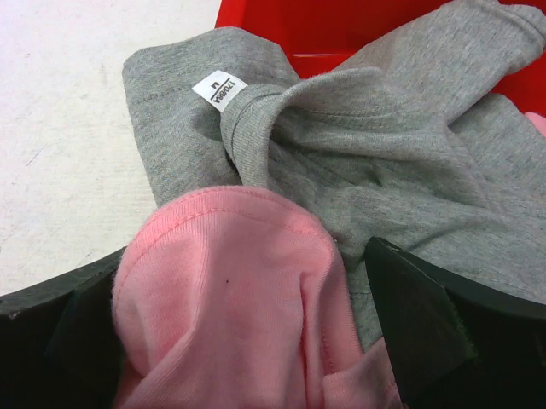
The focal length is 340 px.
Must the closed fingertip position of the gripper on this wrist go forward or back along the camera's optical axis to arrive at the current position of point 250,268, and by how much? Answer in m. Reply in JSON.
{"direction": "back", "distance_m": 0.052}

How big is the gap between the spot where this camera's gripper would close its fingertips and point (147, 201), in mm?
106

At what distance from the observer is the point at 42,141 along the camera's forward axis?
0.829 feet

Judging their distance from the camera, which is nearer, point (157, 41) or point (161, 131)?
point (161, 131)

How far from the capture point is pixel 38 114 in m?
0.264

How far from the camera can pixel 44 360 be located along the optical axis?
72 millimetres

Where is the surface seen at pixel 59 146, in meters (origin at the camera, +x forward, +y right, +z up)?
(0.248, -0.158, 0.042)

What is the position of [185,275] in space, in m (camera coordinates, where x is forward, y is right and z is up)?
(0.086, -0.022, -0.019)

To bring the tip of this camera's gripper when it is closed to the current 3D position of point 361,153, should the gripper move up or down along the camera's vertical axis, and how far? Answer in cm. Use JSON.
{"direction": "up", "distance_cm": 3.8}

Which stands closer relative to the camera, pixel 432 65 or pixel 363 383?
pixel 363 383

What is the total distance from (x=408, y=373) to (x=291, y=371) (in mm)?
40

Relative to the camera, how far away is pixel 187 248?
0.286ft

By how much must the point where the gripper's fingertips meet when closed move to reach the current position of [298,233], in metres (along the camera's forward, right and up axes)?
(-0.040, 0.012, 0.009)

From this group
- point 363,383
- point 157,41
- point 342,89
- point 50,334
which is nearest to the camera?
point 50,334

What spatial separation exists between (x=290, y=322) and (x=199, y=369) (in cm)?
3.1

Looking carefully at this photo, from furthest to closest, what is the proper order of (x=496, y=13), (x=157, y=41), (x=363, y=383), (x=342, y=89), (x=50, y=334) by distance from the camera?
(x=157, y=41)
(x=496, y=13)
(x=342, y=89)
(x=363, y=383)
(x=50, y=334)

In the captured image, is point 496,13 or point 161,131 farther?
point 496,13

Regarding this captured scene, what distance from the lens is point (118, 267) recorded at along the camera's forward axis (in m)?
0.101

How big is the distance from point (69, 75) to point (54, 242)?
145mm

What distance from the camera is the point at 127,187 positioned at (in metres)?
0.225

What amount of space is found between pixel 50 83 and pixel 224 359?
0.290 metres

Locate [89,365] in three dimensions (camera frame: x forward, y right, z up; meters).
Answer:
(0.090, -0.049, -0.044)

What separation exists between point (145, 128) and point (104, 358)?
0.265 feet

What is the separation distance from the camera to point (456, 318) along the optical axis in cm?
8.0

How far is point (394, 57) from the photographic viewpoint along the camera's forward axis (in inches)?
7.41

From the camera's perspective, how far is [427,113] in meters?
0.133

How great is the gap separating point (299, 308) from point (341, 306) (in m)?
0.018
